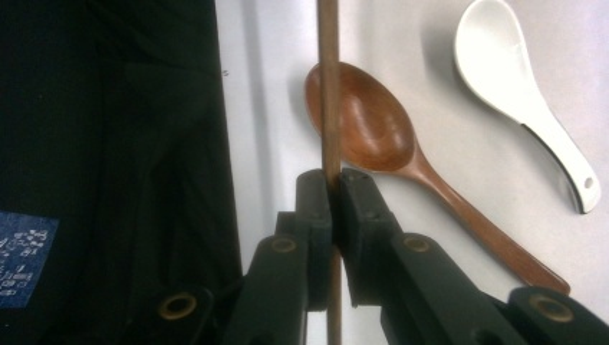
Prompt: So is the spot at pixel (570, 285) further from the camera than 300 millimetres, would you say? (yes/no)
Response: No

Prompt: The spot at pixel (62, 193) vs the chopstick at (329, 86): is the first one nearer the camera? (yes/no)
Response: No

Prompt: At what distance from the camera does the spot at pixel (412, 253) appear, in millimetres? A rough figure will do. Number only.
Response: 66

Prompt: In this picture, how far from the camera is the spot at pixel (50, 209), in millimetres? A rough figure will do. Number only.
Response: 160

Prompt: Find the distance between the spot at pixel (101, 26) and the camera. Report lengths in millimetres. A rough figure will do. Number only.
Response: 192

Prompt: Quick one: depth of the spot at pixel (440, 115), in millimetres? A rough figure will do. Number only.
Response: 171

